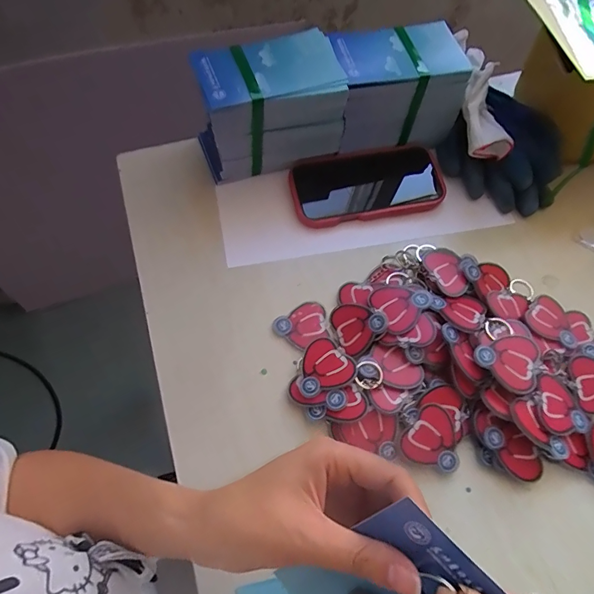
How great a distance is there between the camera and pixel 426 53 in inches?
17.46

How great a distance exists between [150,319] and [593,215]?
51.0cm

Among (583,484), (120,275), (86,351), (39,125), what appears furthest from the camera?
(120,275)

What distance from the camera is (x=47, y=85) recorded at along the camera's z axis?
0.81m

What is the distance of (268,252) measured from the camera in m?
0.44

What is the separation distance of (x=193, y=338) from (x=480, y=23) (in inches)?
45.47

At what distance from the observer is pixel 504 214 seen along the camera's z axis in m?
0.48

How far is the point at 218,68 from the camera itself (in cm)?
41.0

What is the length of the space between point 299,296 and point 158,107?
31.66 inches

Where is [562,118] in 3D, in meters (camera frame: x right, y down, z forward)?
(0.338, -0.227, 0.526)

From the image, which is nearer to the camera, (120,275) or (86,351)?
(86,351)

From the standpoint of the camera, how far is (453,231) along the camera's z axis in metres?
0.47

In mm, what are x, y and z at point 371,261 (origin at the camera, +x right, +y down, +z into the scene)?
(78, -37, 434)

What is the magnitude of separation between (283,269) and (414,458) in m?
0.21

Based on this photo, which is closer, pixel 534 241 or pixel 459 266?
pixel 459 266

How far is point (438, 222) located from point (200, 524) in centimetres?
38.5

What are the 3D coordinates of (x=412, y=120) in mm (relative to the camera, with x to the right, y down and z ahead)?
(132, -202, 473)

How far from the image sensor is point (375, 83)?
419 millimetres

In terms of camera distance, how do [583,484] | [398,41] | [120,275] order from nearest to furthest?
[583,484] < [398,41] < [120,275]

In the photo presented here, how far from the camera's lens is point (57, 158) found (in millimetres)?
1005

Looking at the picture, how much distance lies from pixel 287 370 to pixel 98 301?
947 mm

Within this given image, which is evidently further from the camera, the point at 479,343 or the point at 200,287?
the point at 200,287

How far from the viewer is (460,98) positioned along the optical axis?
0.47m
